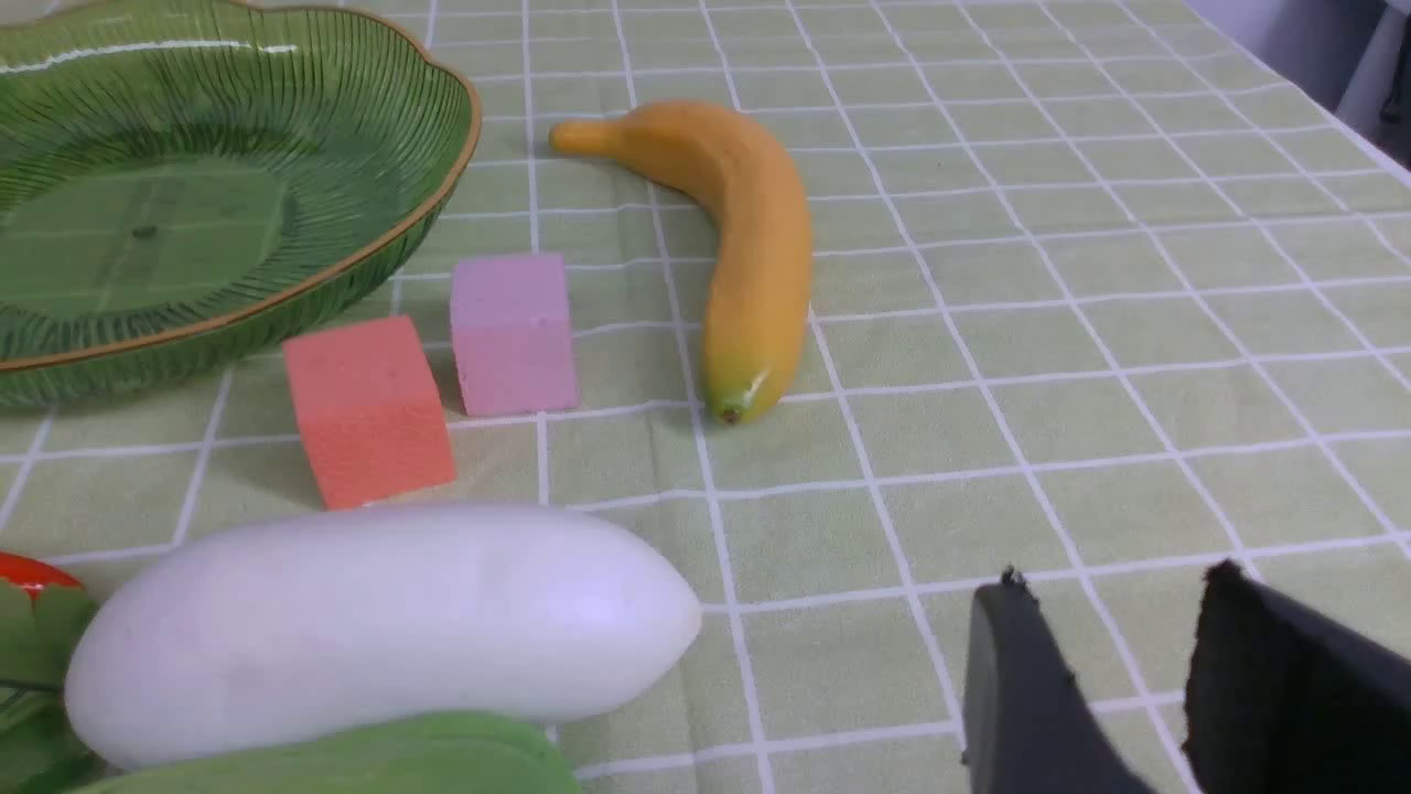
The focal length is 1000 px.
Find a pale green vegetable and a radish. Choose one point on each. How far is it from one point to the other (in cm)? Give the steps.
Pale green vegetable: at (364, 757), depth: about 19.6 cm
Radish: at (374, 630), depth: about 19.7 cm
Gap across the image: about 2.4 cm
Depth gap = 19.7 - 19.6 = 0.1 cm
Distance = sqrt(gap across the image^2 + depth gap^2) = sqrt(2.4^2 + 0.1^2) = 2.4 cm
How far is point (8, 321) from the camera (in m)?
0.329
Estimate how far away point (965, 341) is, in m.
0.344
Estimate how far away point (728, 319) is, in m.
0.308
